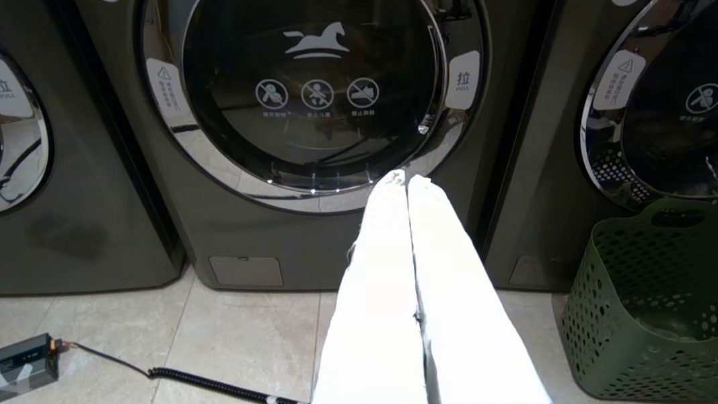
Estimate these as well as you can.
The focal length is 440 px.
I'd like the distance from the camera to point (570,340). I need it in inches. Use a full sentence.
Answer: The estimated depth of point (570,340) from the camera is 36.9 inches.
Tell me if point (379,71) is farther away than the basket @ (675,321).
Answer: No.
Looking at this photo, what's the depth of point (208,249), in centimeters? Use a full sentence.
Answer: The distance from the camera to point (208,249) is 97.6 centimeters.
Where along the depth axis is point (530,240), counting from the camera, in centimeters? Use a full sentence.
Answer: In camera coordinates, point (530,240) has a depth of 95.3 centimeters.
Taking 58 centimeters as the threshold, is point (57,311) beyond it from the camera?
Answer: Yes.
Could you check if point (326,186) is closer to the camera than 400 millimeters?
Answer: No.
